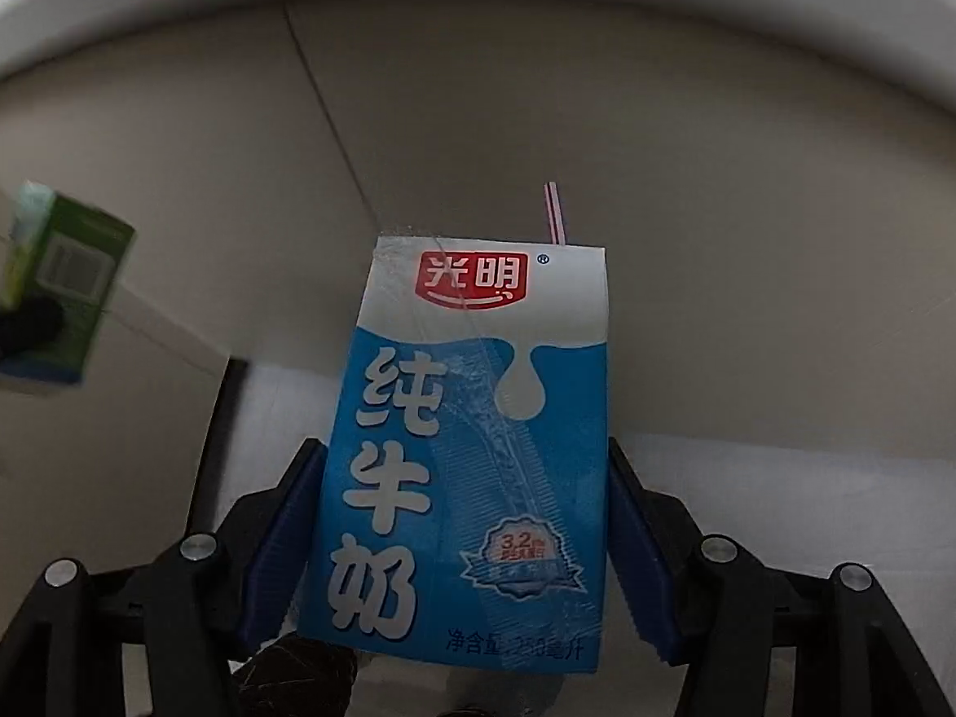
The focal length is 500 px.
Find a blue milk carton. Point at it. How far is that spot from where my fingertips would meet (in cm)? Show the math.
Where the fingertips would meet: at (468, 462), depth ≈ 12.9 cm
Blue milk carton: at (469, 446), depth ≈ 10.2 cm
Forward = object depth - fingertip depth = 10.2 - 12.9 = -2.7 cm
Right of the fingertips ≈ 0.0 cm
Down from the fingertips ≈ -1.1 cm
Distance = √(forward² + right² + down²) = √((-2.7)² + 0.0² + (-1.1)²) = 2.9 cm
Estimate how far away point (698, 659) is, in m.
0.053
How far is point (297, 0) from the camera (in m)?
0.144
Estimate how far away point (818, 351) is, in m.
0.323
